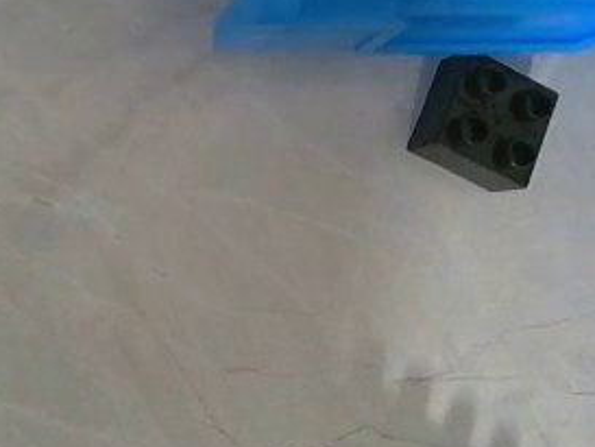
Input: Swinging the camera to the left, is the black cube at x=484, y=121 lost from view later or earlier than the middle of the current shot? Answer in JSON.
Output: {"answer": "earlier"}
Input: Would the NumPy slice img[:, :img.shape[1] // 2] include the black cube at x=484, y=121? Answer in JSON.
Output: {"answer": "no"}
